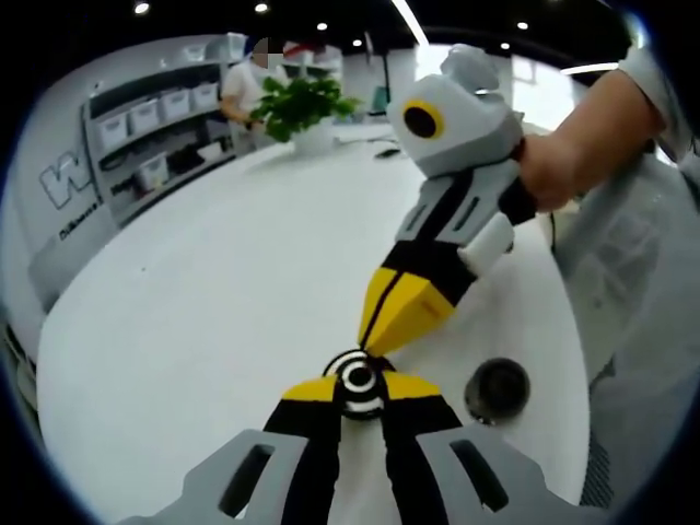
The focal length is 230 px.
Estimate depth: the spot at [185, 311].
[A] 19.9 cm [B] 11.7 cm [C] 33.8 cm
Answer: A
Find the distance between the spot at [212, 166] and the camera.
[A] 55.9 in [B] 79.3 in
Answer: B
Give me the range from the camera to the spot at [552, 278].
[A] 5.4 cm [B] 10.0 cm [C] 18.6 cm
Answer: C
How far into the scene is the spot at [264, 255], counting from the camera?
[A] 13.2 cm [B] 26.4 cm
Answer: B
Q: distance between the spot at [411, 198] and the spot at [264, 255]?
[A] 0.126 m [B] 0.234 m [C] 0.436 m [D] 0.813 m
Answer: B
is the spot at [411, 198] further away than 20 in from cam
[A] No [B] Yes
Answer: A
